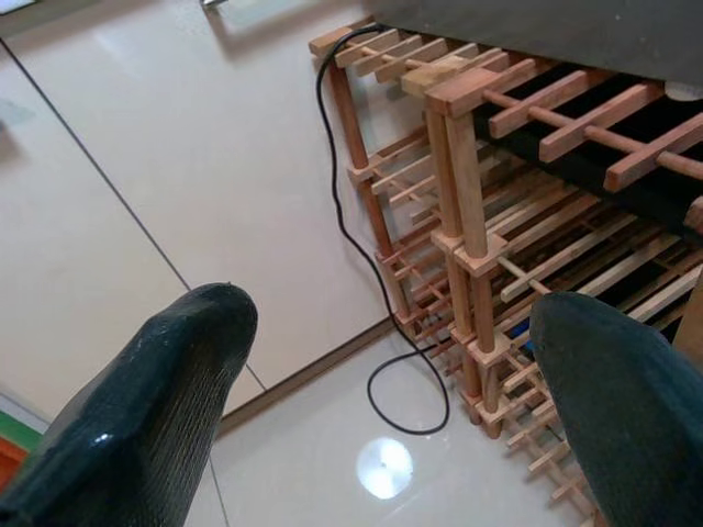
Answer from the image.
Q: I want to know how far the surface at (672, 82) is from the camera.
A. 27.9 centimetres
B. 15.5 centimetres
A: A. 27.9 centimetres
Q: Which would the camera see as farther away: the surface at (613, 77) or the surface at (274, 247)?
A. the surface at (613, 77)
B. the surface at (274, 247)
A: B. the surface at (274, 247)
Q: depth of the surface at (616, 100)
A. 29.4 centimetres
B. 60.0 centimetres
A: A. 29.4 centimetres
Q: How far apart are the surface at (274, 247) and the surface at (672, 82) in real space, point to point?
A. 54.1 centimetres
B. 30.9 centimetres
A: A. 54.1 centimetres
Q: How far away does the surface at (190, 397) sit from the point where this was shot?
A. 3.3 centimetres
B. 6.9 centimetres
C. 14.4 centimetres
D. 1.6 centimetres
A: B. 6.9 centimetres
